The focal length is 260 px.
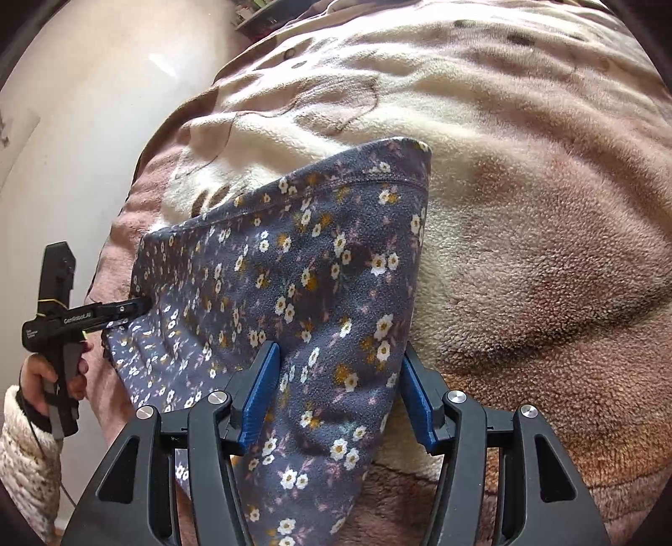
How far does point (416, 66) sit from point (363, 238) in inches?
8.94

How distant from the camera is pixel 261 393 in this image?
88 millimetres

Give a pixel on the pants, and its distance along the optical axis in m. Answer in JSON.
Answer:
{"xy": [294, 273], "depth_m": 0.124}

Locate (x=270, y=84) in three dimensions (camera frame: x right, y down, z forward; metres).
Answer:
(-0.106, -0.324, 0.324)

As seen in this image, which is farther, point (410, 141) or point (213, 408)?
point (410, 141)

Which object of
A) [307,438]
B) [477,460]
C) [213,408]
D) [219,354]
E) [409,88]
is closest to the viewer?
[477,460]

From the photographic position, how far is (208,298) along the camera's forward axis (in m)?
0.163

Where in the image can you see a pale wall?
(63, 126)

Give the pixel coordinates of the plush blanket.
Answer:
[546, 252]

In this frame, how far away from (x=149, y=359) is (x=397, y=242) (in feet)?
0.722

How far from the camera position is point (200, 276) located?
6.80 inches

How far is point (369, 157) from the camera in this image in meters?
0.114

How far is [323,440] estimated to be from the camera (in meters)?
0.093

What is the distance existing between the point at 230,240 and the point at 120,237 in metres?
0.412

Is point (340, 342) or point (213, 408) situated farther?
point (340, 342)

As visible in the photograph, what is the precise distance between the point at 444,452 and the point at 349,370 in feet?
0.163

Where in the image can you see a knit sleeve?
(25,453)

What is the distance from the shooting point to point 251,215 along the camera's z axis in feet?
0.499

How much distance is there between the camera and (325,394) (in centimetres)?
9.9

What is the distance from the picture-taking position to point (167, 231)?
0.210 m

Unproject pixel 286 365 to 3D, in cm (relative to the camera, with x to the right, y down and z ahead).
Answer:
(-2.3, 4.0, 11.7)
